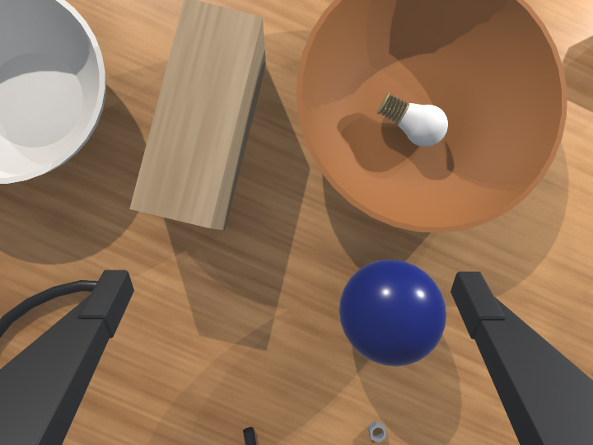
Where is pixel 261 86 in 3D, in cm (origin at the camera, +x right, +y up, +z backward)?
(-2.2, 8.5, -25.0)

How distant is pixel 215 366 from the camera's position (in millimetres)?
242

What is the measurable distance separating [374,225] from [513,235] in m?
0.089

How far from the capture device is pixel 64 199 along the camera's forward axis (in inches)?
9.53

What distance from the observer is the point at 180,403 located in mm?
241

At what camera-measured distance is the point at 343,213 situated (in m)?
0.249

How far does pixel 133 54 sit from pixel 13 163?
0.309 ft

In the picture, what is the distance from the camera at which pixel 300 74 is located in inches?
8.49

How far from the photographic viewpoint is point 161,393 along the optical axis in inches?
9.46

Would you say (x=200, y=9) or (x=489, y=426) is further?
(x=489, y=426)

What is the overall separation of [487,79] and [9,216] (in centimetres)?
30.3

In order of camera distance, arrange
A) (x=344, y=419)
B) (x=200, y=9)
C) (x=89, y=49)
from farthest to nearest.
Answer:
1. (x=344, y=419)
2. (x=89, y=49)
3. (x=200, y=9)

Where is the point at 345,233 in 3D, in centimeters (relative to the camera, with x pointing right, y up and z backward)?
(3.0, -0.7, -24.9)

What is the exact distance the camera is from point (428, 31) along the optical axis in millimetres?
247

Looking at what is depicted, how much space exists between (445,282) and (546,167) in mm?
86

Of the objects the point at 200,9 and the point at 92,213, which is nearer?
the point at 200,9

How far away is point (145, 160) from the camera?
19.1cm
